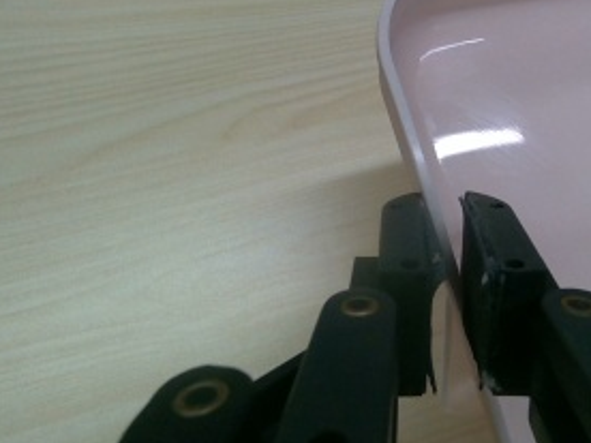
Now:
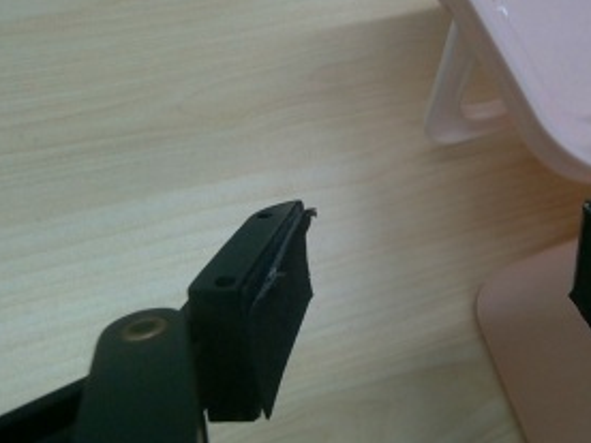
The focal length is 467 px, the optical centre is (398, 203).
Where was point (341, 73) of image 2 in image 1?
[331, 241]
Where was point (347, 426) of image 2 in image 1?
out of view
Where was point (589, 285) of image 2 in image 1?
on the gripper
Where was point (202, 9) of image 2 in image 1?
[176, 168]
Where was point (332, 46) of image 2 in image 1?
[323, 206]
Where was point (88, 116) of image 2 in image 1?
[42, 310]
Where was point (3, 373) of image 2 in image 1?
out of view
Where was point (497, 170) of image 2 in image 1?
hidden
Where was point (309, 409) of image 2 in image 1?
out of view
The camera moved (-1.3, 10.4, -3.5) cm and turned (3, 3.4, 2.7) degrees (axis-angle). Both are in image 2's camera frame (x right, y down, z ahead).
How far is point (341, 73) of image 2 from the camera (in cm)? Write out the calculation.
Same point in image 1: (331, 241)
Lens distortion: small
Corrected for the turn = (331, 241) rotated by (-3, -3.4, -2.7) degrees = (304, 270)
Disparity in y = 270 − 73 = 197 px
Pixels from centre = 270 − 203 = 67 px
Depth = (focal length × move down − pixels from centre × move ahead) / disparity = (467 × 10.4 − 67 × (-3.5)) / 197 = (4856.8 − (-234.5)) / 197 = 5091.3 / 197 = 25.8 cm
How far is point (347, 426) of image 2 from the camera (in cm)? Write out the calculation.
Same point in image 1: out of view, so can't triangulate
Estimated depth ≈ 21.1 cm
